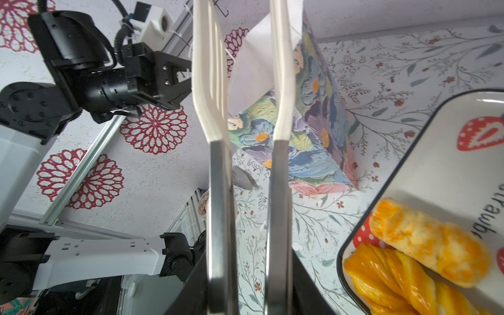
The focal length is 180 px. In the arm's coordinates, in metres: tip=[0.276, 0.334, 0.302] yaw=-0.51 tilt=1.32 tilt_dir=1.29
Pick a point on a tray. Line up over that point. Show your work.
Tray: at (447, 177)
Going straight down, the gripper lands at: (371, 298)
Gap right in the image ≈ 0.150 m
Gap up in the image ≈ 0.121 m
Image right, in the arm's axes = (cos(yaw), sin(yaw)) = (cos(-0.51), sin(-0.51)) = (0.873, -0.488)
Image up, in the arm's axes = (-sin(yaw), cos(yaw)) = (0.488, 0.873)
Move = gap right · image right + gap up · image up = 0.150 · (0.873, -0.488) + 0.121 · (0.488, 0.873) = (0.190, 0.032) m
Goal = tip + move = (0.276, 0.334) + (0.190, 0.032) = (0.466, 0.366) m
Distance to move = √(0.190² + 0.032²) = 0.193 m
Lined up before moving (within 0.02 m)? 0.193 ≥ 0.02, so no
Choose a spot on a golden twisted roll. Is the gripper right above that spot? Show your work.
Golden twisted roll: at (391, 280)
Going straight down, the gripper lands at: (371, 298)
Gap right in the image ≈ 0.030 m
Gap up in the image ≈ 0.014 m
Image right, in the arm's axes = (cos(yaw), sin(yaw)) = (cos(-0.51), sin(-0.51)) = (0.873, -0.488)
Image up, in the arm's axes = (-sin(yaw), cos(yaw)) = (0.488, 0.873)
Move = gap right · image right + gap up · image up = 0.030 · (0.873, -0.488) + 0.014 · (0.488, 0.873) = (0.033, -0.002) m
Goal = tip + move = (0.276, 0.334) + (0.033, -0.002) = (0.309, 0.332) m
Distance to move = √(0.033² + (-0.002)²) = 0.033 m
Lined up (within 0.02 m)? 0.033 ≥ 0.02, so no
